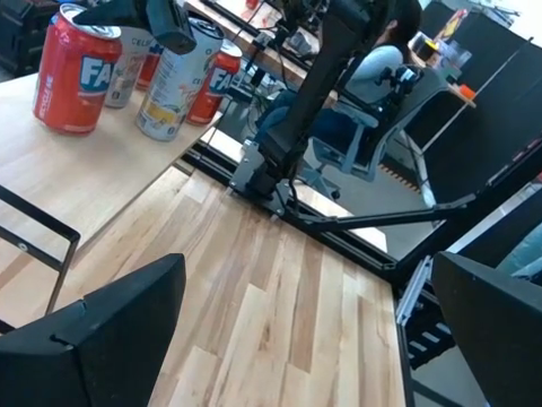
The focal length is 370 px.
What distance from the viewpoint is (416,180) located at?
415.6cm

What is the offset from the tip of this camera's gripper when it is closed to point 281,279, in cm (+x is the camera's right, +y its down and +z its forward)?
(0.7, 11.5, 53.9)

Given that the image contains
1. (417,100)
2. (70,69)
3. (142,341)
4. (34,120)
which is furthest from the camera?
(417,100)

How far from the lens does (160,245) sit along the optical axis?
56.3cm

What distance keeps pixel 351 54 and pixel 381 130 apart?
1.711 m

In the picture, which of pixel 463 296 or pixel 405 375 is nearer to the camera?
pixel 463 296

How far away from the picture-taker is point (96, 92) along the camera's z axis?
0.392m

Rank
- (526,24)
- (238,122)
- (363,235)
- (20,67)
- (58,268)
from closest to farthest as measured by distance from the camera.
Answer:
(58,268) < (363,235) < (20,67) < (238,122) < (526,24)

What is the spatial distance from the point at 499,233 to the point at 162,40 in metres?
3.231

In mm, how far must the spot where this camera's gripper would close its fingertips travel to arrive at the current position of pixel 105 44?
352

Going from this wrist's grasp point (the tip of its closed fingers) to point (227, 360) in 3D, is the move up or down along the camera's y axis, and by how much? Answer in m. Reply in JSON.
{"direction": "down", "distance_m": 0.188}

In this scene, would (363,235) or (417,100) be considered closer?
(363,235)

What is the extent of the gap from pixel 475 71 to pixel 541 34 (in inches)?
27.90

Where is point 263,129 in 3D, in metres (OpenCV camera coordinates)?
(-0.014, -0.142, 0.708)

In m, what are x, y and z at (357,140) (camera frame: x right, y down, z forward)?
(0.594, -0.429, 2.504)

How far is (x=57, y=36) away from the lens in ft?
1.163

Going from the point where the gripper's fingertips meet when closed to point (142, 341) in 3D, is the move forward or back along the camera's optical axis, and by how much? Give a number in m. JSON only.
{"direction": "back", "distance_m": 0.029}

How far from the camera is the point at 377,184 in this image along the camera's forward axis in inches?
135.52

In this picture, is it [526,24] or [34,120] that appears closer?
[34,120]

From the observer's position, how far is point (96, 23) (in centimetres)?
33.5

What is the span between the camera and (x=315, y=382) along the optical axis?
53.0 centimetres

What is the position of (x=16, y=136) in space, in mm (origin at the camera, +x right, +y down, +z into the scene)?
(-256, -68, 371)

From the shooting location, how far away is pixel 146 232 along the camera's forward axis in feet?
1.854

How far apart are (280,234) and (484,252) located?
2699 mm

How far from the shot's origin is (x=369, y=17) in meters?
0.503

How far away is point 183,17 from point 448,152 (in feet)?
14.871

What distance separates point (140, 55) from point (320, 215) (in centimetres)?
50.2
